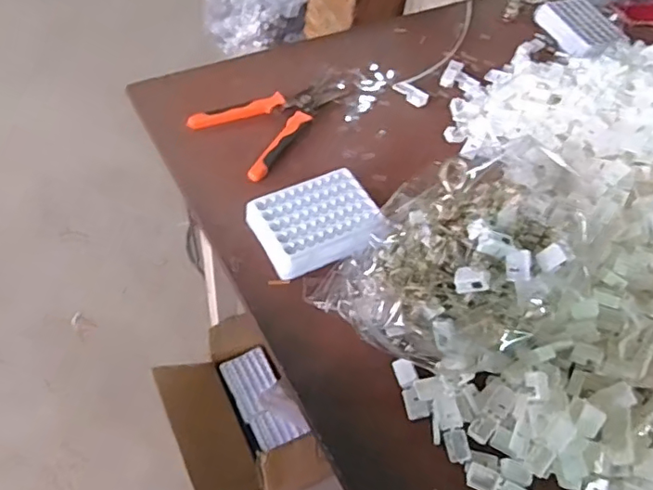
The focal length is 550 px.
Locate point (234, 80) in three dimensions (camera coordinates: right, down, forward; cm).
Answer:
(-13.0, -23.2, 77.0)

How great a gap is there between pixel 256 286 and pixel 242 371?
22.90 inches

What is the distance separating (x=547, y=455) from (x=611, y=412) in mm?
76

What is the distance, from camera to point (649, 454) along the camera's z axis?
17.99 inches

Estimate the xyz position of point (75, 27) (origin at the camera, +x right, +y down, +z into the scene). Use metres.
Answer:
(-1.043, -0.904, 2.254)

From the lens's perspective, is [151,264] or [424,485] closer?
[424,485]

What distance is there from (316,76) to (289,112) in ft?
0.34

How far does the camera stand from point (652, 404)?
1.651 feet

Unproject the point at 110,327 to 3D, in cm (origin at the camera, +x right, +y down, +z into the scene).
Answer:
(-50.8, 19.3, 127.8)

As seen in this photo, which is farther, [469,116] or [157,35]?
[157,35]

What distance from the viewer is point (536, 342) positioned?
0.53 meters

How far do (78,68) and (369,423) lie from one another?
2.15m

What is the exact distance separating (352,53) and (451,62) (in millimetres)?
151

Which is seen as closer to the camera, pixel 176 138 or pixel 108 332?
pixel 176 138

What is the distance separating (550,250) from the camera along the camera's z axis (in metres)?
0.47

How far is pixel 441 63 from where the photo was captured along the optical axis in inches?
32.65

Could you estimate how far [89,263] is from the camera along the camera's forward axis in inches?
54.84

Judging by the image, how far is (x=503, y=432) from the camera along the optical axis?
1.583 feet

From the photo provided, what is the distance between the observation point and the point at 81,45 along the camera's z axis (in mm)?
2226

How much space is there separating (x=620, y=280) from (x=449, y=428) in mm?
229

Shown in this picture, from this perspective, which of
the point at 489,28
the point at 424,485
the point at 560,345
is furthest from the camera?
the point at 489,28

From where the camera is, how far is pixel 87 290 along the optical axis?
1349mm

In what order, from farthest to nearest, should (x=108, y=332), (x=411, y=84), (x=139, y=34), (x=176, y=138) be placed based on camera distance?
(x=139, y=34) → (x=108, y=332) → (x=411, y=84) → (x=176, y=138)
